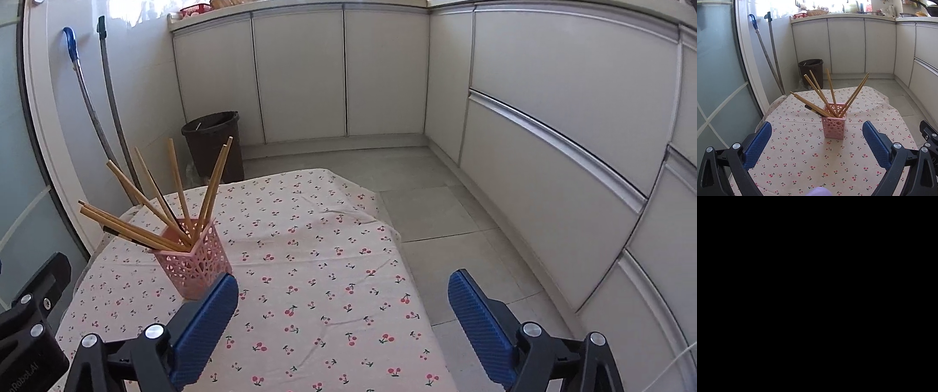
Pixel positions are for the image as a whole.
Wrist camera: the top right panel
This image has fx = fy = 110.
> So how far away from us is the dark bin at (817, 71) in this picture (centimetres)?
104.5
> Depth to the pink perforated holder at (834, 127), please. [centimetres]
33.2
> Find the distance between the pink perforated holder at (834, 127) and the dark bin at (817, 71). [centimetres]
79.1
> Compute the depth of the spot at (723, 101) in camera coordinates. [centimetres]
28.5
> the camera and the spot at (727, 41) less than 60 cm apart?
yes
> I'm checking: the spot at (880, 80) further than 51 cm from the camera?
yes
